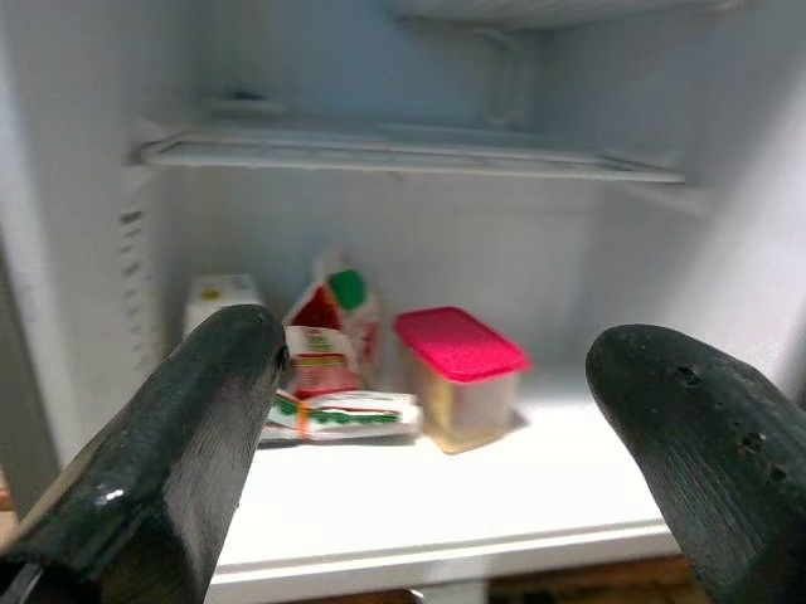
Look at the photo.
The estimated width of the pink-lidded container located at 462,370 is 85mm.
